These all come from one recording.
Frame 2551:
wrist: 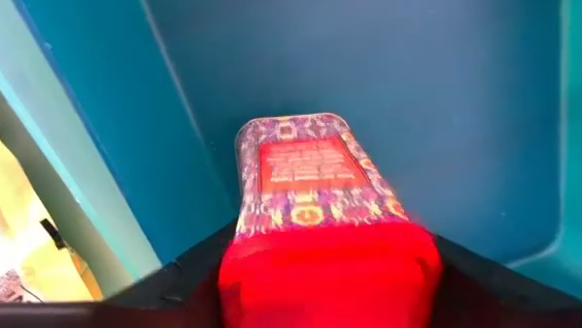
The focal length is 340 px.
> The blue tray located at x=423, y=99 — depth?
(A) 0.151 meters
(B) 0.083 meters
A
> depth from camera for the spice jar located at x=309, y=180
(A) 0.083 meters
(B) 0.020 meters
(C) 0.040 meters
A
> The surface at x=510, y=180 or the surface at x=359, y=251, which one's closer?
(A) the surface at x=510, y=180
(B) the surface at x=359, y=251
B
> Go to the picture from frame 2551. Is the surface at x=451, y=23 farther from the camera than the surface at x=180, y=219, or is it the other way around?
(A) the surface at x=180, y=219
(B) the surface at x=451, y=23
B
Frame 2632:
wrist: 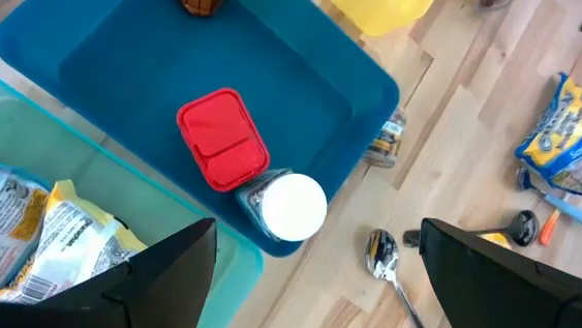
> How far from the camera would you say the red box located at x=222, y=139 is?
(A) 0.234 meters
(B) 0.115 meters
A
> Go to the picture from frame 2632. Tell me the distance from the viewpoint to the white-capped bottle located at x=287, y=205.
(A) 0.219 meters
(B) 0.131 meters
A
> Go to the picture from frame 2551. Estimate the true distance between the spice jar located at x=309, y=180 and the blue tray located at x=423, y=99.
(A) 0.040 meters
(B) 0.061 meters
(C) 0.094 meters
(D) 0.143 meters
C
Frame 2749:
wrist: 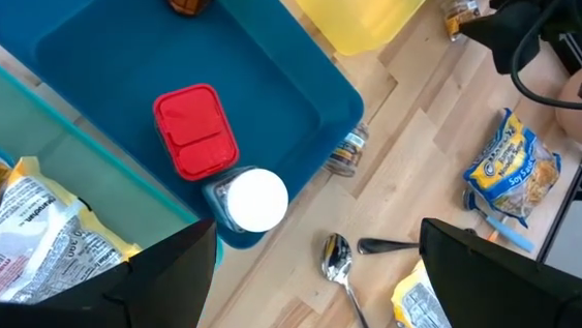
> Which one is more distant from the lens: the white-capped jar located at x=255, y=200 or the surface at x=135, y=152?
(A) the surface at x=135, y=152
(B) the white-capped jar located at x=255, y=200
A
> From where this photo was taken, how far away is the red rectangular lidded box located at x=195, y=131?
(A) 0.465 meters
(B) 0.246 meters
B
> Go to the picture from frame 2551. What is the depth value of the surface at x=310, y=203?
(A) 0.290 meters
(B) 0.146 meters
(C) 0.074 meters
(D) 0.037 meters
C
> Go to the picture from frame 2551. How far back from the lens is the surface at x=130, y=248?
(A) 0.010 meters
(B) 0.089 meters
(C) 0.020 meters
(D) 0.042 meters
B
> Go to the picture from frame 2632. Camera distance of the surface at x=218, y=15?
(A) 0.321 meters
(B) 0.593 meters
A
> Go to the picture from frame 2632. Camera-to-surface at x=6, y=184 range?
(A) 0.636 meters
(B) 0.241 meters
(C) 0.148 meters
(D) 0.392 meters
B
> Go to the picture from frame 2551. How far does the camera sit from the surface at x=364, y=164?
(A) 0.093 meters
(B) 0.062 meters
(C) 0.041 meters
A
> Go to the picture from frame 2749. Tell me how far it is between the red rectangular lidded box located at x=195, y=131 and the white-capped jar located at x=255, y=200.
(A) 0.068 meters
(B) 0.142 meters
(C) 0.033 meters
A
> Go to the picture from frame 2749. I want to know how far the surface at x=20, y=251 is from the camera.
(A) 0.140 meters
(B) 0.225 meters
B
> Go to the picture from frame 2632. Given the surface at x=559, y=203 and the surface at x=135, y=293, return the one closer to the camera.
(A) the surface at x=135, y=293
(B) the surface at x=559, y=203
A
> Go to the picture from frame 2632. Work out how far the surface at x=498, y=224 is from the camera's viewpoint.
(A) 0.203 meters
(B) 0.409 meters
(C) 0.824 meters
B
